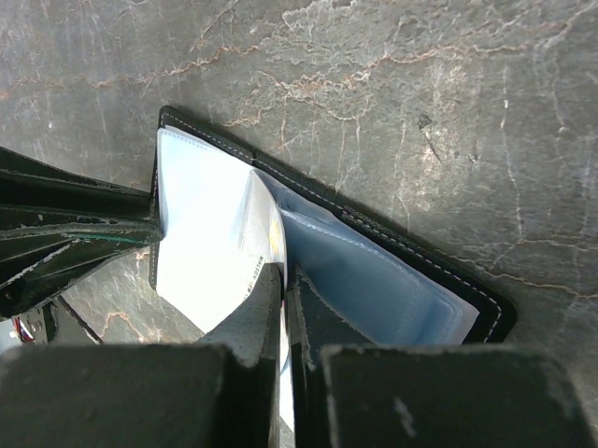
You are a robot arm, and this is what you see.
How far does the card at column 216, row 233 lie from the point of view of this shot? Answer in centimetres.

18.0 cm.

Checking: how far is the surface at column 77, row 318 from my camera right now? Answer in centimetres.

34.5 cm.

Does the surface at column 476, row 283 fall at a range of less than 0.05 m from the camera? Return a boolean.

False

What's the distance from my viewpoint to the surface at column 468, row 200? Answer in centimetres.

10.8 cm.

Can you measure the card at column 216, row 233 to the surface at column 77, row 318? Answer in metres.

0.240 m.

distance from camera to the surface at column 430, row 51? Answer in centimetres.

10.5 cm.

